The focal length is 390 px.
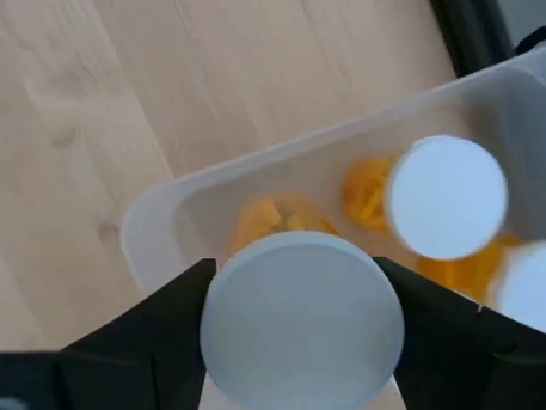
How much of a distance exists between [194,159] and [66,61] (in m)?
0.076

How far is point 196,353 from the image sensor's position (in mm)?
81

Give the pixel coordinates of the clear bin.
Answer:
[539,78]

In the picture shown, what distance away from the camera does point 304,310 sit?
0.082m

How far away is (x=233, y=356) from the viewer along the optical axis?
3.26 inches

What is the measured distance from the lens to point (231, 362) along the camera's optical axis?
8.3 cm

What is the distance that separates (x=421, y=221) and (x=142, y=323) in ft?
0.351

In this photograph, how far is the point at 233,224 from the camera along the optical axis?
198 millimetres

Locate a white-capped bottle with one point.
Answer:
(302, 324)

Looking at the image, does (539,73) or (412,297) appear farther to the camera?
(539,73)

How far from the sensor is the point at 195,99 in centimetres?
19.0

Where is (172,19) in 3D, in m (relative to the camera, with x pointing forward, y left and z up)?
(0.185, 0.049, 0.090)

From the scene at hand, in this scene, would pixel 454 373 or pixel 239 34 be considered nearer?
pixel 454 373

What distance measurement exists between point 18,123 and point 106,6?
0.070m

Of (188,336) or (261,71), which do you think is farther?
(261,71)

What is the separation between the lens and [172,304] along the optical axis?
0.075 meters

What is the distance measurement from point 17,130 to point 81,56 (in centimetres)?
4.7

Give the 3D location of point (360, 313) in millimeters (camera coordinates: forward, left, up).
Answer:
(82, -18, -23)

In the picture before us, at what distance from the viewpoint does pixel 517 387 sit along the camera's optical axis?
0.179 ft
